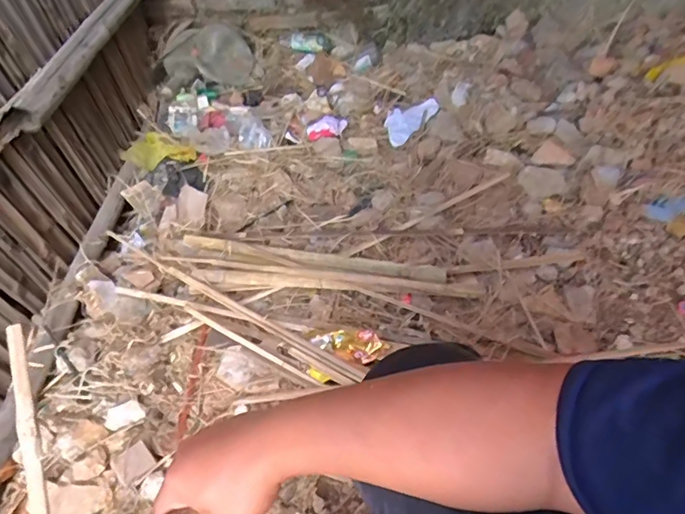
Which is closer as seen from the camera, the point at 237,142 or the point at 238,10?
the point at 237,142

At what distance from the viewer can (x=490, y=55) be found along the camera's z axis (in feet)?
4.893

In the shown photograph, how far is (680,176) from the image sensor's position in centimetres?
111.4

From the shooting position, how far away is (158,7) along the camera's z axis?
1587mm

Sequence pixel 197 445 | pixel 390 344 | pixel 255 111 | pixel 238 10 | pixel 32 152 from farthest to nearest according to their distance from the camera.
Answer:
1. pixel 238 10
2. pixel 255 111
3. pixel 32 152
4. pixel 390 344
5. pixel 197 445

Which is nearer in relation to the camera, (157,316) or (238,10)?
(157,316)

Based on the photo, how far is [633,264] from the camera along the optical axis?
3.287ft

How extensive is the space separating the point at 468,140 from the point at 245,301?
0.677m

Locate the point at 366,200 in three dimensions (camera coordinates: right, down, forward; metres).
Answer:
(0.055, -0.128, 1.150)

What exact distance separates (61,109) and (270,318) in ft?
2.130

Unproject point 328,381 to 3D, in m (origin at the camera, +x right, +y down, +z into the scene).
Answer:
(-0.024, 0.214, 0.876)

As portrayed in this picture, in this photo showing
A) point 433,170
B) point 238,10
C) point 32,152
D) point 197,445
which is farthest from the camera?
point 238,10

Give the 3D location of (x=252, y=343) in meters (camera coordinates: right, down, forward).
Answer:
(-0.164, 0.158, 0.927)

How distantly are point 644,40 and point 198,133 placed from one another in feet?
4.270

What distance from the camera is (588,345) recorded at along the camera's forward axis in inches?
33.79

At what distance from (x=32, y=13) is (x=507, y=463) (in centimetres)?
119.0

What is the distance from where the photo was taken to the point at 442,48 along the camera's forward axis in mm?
1562

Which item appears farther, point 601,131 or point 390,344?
point 601,131

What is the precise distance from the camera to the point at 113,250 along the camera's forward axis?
1.156 meters

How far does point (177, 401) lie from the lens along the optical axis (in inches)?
34.52

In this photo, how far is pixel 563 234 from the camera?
3.408ft

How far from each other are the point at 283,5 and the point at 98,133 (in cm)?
70.7

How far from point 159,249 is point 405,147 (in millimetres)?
633
